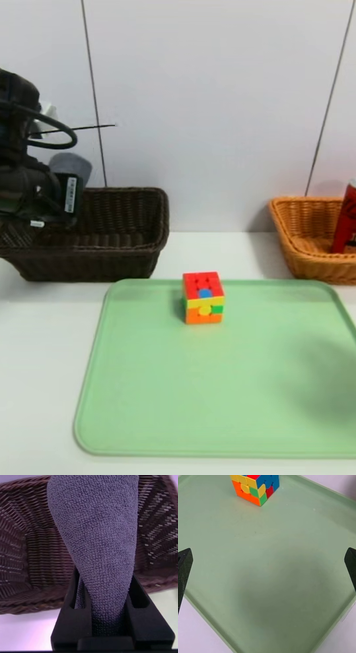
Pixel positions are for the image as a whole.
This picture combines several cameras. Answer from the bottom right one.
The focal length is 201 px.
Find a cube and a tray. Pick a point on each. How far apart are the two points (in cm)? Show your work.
Cube: at (254, 477), depth ≈ 28.9 cm
Tray: at (206, 537), depth ≈ 32.5 cm
Gap across the image ≈ 11.3 cm
Depth gap = 32.5 - 28.9 = 3.6 cm
Straight-line distance = sqrt(gap across the image^2 + depth gap^2) = sqrt(11.3^2 + 3.6^2) = 11.9 cm
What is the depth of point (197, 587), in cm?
28.6
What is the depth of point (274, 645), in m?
0.232
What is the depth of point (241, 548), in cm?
30.3
